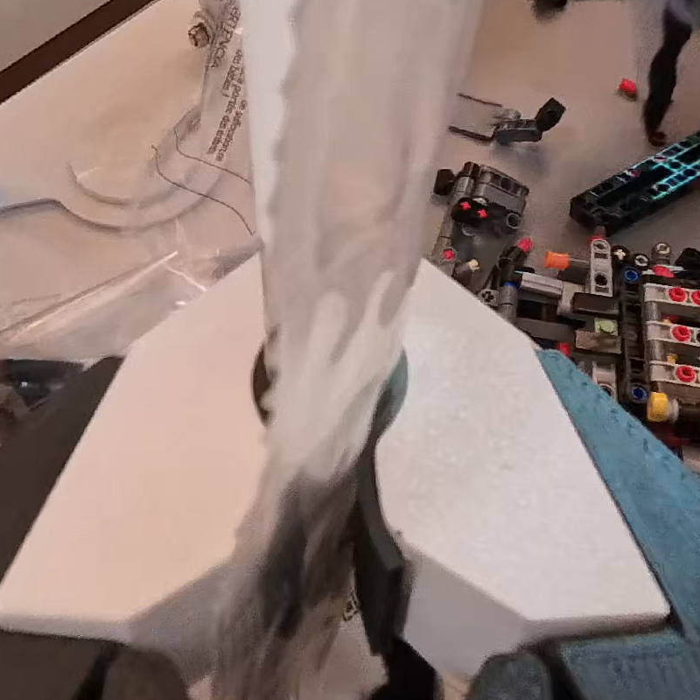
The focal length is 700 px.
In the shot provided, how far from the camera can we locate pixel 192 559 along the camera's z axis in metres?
0.070

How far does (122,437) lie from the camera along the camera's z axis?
0.271 ft

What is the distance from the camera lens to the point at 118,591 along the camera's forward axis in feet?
0.220

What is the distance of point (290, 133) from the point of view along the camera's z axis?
60mm

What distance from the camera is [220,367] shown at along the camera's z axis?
9.2 cm

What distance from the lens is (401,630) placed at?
7.9cm
